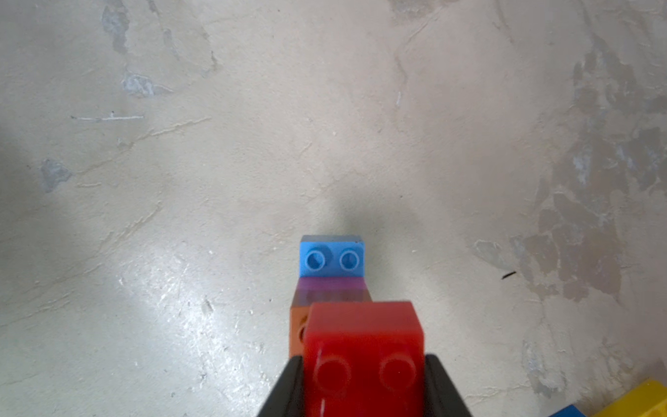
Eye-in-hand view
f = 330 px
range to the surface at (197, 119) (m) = 0.22
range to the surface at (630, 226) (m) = 0.23
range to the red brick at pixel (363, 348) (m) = 0.09
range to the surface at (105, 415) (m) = 0.23
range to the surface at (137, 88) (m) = 0.21
